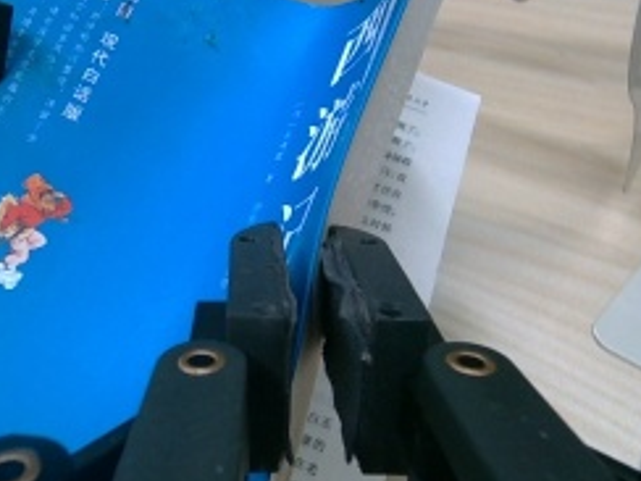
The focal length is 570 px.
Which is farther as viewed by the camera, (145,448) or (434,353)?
(434,353)

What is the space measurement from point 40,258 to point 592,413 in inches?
7.68

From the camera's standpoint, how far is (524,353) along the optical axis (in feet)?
0.772

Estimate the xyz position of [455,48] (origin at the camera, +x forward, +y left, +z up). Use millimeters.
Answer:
(391, -89, 128)

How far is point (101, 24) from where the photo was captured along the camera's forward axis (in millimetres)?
186

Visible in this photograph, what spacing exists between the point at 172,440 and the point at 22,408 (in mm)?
109

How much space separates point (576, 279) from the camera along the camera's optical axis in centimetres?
25.4

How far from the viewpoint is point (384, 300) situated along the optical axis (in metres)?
0.079

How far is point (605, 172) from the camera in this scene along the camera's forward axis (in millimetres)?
292

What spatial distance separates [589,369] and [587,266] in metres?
0.050

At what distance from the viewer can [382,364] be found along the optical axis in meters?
0.076

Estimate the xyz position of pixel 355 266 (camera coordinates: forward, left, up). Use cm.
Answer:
(8.9, -0.5, -0.4)

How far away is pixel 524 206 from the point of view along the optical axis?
287 millimetres

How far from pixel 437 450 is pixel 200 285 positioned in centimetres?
10.4

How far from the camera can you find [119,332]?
15.4 cm

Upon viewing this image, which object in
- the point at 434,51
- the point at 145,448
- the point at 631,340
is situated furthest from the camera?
the point at 434,51

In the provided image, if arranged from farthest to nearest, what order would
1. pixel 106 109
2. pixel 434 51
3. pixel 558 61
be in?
pixel 434 51 > pixel 558 61 > pixel 106 109

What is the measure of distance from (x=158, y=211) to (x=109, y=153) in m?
0.025

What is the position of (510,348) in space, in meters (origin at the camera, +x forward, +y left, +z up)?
(0.238, -0.075, -0.043)

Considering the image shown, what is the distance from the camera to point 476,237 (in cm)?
27.9

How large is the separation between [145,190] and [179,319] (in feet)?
0.135

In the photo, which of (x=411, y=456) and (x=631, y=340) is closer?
(x=411, y=456)

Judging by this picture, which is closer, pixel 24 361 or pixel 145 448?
pixel 145 448
